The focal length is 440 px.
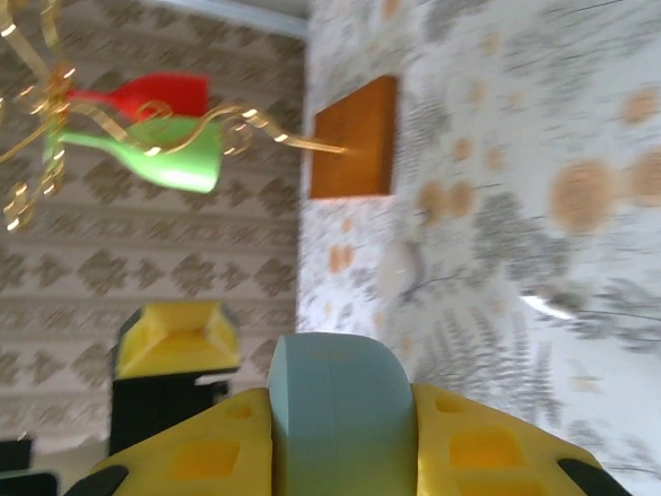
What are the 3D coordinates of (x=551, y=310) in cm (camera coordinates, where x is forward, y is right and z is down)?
(25.6, 13.0, 3.6)

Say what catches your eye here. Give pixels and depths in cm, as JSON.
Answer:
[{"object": "closed case", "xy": [338, 420], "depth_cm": 7.1}]

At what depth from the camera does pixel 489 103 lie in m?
0.32

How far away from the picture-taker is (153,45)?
71.3 cm

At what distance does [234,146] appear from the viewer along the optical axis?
51.7 cm

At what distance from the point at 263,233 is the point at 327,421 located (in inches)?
28.21

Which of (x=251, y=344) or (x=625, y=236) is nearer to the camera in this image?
(x=625, y=236)

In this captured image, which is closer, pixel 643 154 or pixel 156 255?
pixel 643 154

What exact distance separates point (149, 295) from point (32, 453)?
0.52 meters

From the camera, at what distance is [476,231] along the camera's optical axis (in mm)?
328

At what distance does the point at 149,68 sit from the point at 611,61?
2.231 feet

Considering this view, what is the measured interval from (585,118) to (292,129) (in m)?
0.61

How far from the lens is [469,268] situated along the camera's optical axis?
33.3 cm

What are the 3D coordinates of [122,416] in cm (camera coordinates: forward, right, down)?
(22.0, -10.4, 8.4)

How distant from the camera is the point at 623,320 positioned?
0.727 feet

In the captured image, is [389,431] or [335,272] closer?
[389,431]

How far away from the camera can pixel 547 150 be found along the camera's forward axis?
270 millimetres

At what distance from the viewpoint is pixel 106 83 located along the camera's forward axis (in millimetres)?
687
